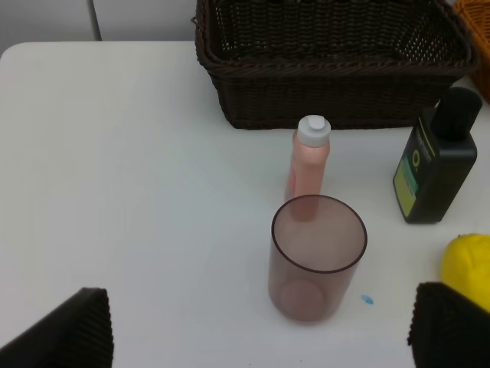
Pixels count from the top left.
> distance from fingertips to the dark basket seen at (363,64)? Answer in a sentence.
The fingertips are 40.5 cm from the dark basket seen at (363,64).
> Looking at this frame, how far are the fingertips from the cup? Tell me briefly.
Around 25.7 cm, I'd say.
> Is the dark green bottle seen at (438,160) sitting left or right of the fingertips? Tell me briefly.
Right.
> How much do the fingers need to go left or right to get in line with the pink bottle seen at (311,136)? Tell me briefly.
5.1 cm right or so.
> From the wrist camera, does the lemon show up left or right of the gripper? Tell me briefly.
Looks like right.
